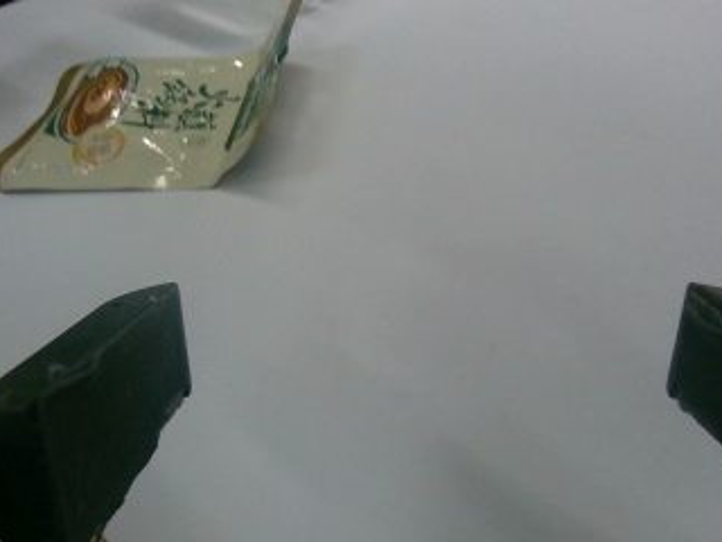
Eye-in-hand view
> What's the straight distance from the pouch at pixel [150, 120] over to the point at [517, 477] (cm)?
26.4 centimetres.
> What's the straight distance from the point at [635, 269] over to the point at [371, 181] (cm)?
12.5 centimetres.
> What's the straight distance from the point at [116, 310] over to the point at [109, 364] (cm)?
1.4 centimetres.
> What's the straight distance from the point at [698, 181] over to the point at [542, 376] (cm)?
12.4 centimetres.
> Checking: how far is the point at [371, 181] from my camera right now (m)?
0.244 metres.
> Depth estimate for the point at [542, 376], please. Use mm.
168 millimetres.
